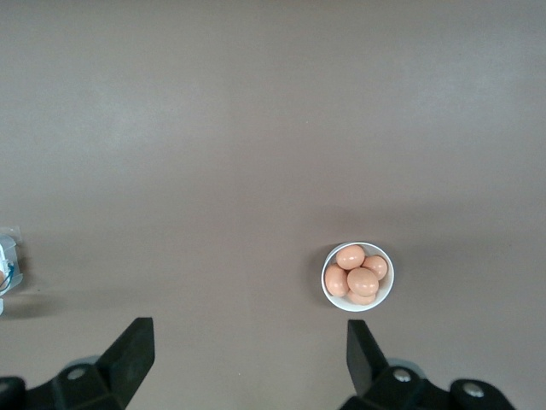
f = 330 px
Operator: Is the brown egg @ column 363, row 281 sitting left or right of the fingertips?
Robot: Right
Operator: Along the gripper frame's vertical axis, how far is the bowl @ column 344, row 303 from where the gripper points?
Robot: Down: 15 centimeters
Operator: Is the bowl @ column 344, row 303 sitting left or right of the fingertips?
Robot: Right
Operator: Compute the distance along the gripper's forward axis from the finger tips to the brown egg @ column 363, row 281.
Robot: 34 centimeters
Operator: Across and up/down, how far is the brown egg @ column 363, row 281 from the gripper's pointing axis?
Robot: Right: 15 centimeters, then down: 10 centimeters
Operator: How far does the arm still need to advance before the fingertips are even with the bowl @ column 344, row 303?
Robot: 37 centimeters
